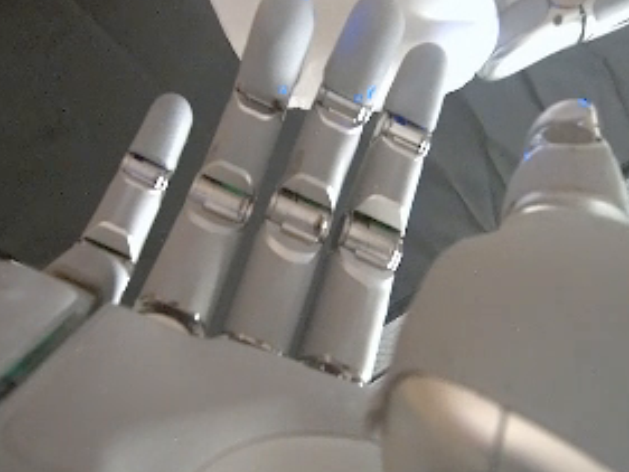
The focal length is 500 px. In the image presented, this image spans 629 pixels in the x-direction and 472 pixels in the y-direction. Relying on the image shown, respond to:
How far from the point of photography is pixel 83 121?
0.645 meters

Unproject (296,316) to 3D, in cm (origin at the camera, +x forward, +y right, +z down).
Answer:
(11.1, -0.4, 1.6)

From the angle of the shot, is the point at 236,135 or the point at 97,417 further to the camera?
the point at 236,135

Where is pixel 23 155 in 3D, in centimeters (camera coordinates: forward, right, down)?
(66.2, -39.8, -10.2)

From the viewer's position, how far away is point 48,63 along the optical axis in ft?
1.959

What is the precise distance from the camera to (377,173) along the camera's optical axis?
4.79 inches

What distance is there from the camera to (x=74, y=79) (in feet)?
2.008

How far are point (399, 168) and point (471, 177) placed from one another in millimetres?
682

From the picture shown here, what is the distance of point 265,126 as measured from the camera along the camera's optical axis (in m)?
0.116

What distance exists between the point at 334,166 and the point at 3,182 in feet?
2.361

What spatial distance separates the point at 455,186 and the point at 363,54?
690 mm

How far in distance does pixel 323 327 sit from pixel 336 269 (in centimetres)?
1.3

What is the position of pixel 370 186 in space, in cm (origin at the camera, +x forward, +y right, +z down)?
(12.1, 1.3, -1.1)

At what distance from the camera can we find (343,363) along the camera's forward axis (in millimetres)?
110

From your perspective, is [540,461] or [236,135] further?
[236,135]

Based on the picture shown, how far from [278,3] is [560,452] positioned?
10.0cm

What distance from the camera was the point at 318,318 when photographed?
0.370ft

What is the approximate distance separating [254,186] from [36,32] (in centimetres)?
59.8

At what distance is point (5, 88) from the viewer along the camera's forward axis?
1.994 ft

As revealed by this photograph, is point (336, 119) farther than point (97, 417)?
Yes

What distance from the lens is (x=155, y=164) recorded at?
131mm
